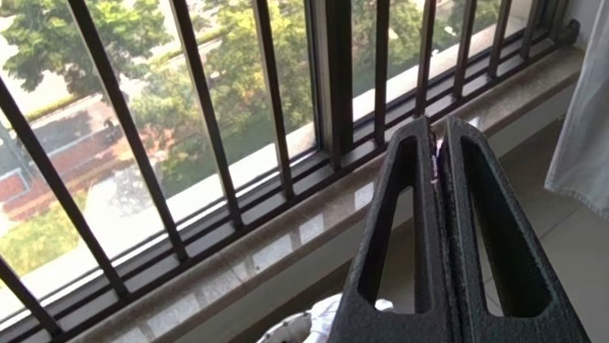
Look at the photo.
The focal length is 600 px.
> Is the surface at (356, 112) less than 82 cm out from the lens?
No
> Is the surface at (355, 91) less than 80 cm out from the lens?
No
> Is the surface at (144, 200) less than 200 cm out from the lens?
Yes
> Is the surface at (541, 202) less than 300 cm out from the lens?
Yes
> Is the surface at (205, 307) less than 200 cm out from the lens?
Yes
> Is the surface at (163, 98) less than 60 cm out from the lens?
No
